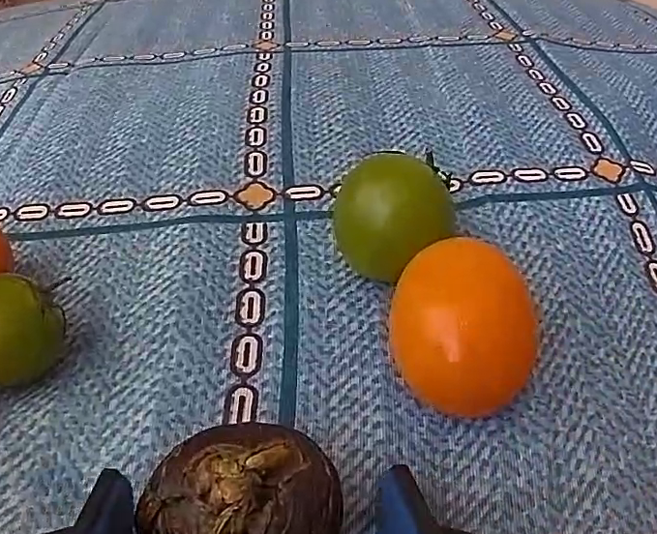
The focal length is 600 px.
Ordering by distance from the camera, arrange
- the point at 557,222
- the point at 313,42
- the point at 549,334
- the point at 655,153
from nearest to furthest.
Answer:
the point at 549,334
the point at 557,222
the point at 655,153
the point at 313,42

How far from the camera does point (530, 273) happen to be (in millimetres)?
168

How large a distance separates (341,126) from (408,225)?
86 millimetres

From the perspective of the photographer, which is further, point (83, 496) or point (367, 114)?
point (367, 114)

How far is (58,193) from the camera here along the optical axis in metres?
0.20

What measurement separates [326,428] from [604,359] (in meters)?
0.08

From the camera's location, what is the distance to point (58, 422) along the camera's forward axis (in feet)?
0.44

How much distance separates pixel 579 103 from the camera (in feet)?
0.77

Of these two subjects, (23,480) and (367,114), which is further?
(367,114)

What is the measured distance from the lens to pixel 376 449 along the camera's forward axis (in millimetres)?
132

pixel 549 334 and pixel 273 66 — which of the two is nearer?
pixel 549 334

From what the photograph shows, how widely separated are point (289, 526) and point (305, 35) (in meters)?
0.26

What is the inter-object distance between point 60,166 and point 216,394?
122mm

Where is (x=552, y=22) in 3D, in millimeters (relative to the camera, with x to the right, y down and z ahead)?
(134, -145, 314)

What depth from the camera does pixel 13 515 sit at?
0.382ft

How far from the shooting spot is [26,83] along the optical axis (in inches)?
10.51

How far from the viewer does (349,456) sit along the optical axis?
13.1cm

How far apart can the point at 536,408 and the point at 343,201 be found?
0.07 meters

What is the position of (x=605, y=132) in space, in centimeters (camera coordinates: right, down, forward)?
(11.1, -5.6, 21.8)

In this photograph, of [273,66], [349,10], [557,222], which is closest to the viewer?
[557,222]

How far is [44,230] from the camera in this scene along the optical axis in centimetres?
18.7

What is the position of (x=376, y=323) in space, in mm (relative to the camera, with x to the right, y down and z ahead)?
(13, 15, 160)

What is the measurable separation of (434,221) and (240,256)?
0.194 feet
